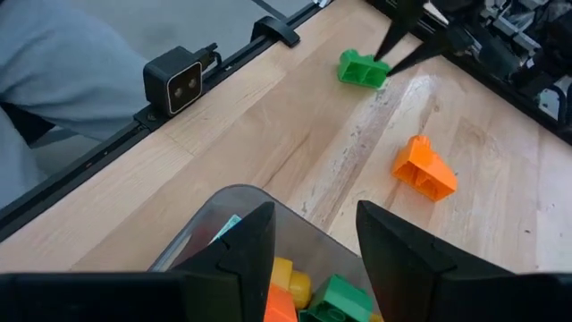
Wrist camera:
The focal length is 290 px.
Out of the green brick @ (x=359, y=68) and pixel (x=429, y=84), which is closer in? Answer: The green brick @ (x=359, y=68)
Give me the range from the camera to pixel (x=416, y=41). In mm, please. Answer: 516 mm
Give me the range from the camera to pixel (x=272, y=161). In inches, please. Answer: 11.6 in
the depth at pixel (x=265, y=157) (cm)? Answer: 29.4 cm
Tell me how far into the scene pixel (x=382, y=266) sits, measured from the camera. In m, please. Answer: 0.083 m
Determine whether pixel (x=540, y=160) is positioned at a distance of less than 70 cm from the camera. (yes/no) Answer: Yes
